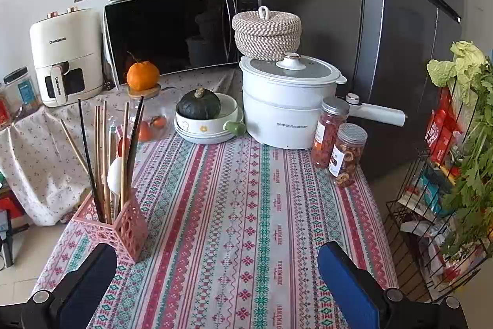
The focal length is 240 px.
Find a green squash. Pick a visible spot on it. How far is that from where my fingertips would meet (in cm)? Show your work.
Where the fingertips would meet: pixel (220, 242), depth ≈ 12.9 cm
Green squash: pixel (200, 105), depth ≈ 53.1 cm
Forward = object depth − fingertip depth = 53.1 − 12.9 = 40.2 cm
Right of the fingertips ≈ -4.2 cm
Down from the fingertips ≈ -19.4 cm
Straight-line distance = √(forward² + right² + down²) = √(40.2² + (-4.2)² + (-19.4)²) = 44.8 cm
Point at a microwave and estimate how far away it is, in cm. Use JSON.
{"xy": [178, 28], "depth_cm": 57.7}
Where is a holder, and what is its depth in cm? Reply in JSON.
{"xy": [126, 235], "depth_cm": 31.7}
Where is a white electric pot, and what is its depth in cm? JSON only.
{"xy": [283, 93], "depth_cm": 43.9}
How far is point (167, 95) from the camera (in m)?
0.589
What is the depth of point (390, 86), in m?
0.552
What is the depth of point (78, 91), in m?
0.616
